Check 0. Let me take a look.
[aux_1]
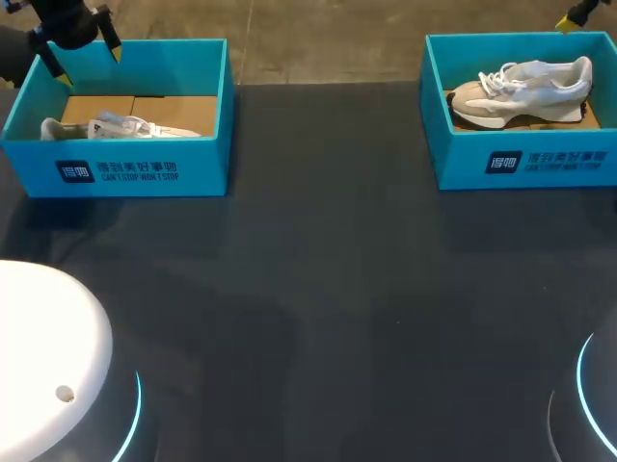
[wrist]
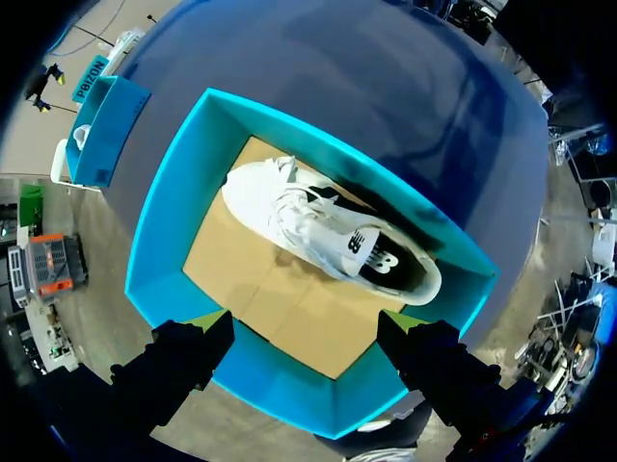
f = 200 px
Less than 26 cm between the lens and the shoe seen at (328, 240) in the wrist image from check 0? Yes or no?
yes
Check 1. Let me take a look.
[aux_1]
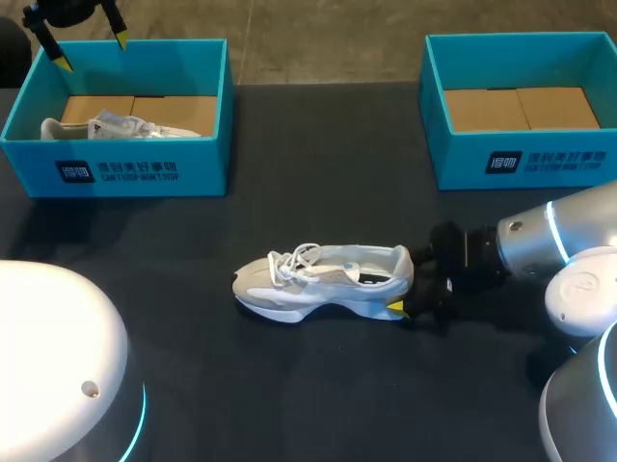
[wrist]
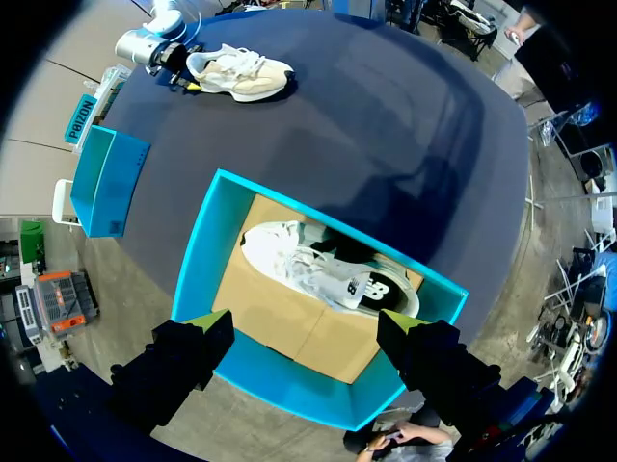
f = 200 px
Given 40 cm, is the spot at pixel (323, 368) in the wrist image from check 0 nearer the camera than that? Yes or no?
yes
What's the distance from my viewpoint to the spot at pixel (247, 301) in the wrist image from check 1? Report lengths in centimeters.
around 38.2 cm
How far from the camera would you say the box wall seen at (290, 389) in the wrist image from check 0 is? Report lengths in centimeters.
around 24.0 cm
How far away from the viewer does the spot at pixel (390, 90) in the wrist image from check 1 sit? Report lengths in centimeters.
around 33.4 cm
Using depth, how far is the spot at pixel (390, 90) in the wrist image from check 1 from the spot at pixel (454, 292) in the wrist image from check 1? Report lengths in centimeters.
around 41.4 cm
